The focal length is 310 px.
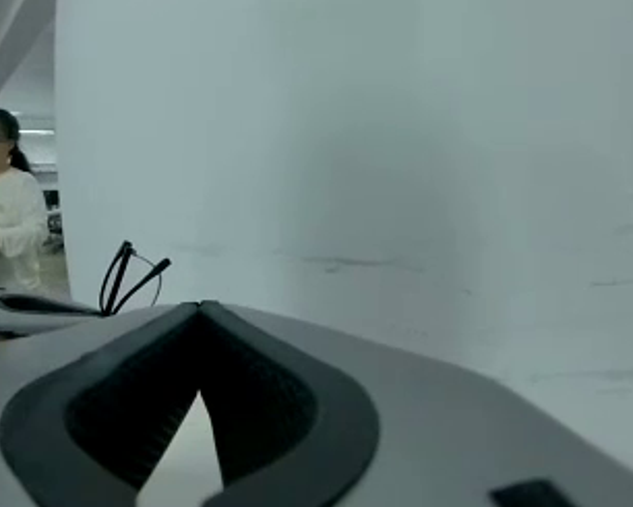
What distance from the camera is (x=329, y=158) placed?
1.409 feet

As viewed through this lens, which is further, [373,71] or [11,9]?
[11,9]

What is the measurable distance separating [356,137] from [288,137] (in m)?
0.10

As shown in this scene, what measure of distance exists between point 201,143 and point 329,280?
12.72 inches

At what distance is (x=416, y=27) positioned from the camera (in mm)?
334

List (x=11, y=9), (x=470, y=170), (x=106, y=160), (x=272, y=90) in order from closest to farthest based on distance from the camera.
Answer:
(x=470, y=170) < (x=272, y=90) < (x=106, y=160) < (x=11, y=9)

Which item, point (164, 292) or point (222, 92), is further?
point (164, 292)

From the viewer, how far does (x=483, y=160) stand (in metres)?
0.36

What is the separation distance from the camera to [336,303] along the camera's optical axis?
485 millimetres

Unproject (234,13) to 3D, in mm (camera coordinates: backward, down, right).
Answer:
(-412, -400, -114)

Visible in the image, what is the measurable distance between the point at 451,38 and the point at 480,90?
0.07 meters

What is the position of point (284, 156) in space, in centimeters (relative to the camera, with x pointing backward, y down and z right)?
(-45.6, -14.2, -4.3)

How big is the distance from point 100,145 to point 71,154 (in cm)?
21.9

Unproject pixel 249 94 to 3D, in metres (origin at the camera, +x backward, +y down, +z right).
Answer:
(-0.448, -0.251, -0.097)

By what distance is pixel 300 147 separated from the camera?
442 mm

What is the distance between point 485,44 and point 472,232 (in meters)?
0.21

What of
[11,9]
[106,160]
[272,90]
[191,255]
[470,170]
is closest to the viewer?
[470,170]

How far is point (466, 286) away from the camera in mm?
405

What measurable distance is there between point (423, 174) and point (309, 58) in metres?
0.22

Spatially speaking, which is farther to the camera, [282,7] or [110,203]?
[110,203]

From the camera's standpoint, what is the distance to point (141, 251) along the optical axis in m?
0.67

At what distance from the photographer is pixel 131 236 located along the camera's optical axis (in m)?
0.68

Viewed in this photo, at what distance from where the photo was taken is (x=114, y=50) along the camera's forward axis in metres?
0.56
